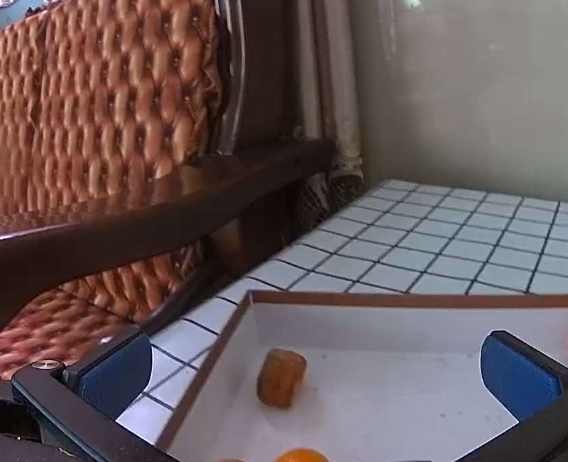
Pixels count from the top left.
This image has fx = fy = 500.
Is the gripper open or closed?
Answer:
It is open.
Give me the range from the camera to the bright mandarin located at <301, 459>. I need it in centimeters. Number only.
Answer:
21.9
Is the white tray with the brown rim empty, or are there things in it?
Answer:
There are things in it, including a small brownish-orange piece.
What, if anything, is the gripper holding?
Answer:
The gripper isn't holding anything.
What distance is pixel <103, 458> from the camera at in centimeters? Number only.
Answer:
6.6
